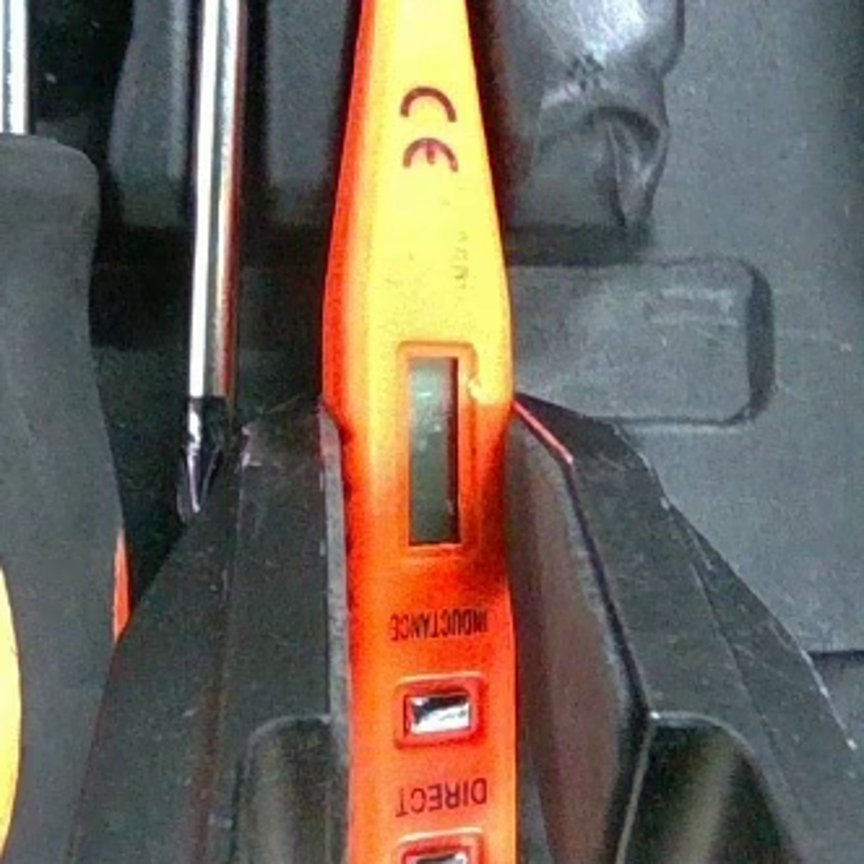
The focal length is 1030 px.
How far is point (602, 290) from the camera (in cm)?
11.6
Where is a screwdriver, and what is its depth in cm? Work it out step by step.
Position in the image: (417, 318)
Opposite edges: (323, 353), (510, 351)
Span in the image = √((510 − 323)² + (353 − 351)²) = 187 px
Real span ≈ 1.7 cm
Distance from the camera = focal length × real span / span in the image = 1030 × 1.7 / 187 = 9.4 cm
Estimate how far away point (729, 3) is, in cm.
11.7
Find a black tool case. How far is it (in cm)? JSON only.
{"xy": [839, 227], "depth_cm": 11.6}
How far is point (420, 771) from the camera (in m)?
0.092
